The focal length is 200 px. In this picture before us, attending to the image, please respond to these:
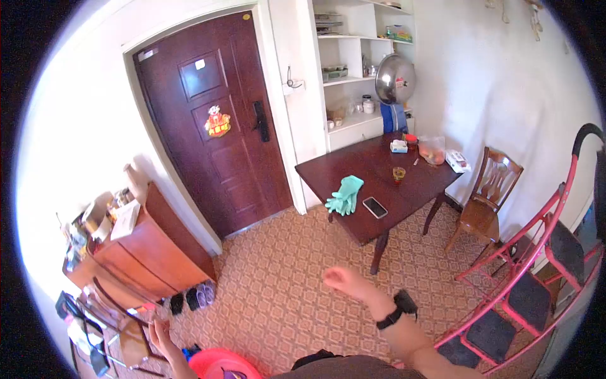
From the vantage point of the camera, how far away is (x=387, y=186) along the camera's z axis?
124.3 cm

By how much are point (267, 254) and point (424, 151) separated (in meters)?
1.79

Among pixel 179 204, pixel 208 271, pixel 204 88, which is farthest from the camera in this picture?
pixel 208 271

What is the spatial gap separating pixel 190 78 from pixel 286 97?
800 millimetres

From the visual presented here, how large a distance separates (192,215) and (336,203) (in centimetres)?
137.4

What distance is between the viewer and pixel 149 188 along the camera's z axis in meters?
1.01

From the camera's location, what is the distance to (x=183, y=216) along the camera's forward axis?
144.6 centimetres

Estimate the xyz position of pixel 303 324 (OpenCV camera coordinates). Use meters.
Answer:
(-0.087, 1.059, 1.318)

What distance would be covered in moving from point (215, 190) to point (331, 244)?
1271 mm

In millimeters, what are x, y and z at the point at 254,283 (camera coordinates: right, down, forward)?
(-555, 842, 1629)

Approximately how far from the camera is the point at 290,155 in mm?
1793

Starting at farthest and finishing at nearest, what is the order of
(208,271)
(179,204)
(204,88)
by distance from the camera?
(208,271) → (179,204) → (204,88)

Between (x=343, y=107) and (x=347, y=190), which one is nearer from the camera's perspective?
(x=347, y=190)

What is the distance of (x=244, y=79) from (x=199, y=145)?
2.150ft

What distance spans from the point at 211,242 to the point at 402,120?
2573 millimetres

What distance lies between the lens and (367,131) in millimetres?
1825

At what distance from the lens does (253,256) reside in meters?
1.85

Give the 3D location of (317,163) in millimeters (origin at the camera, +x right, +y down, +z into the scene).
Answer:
(27, -236, 1529)

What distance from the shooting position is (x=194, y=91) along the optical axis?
44.05 inches

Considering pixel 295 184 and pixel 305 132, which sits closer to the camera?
pixel 305 132

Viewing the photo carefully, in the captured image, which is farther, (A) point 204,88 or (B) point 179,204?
(B) point 179,204

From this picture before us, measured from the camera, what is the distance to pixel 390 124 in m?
1.92

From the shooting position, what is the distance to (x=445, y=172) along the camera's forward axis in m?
1.35
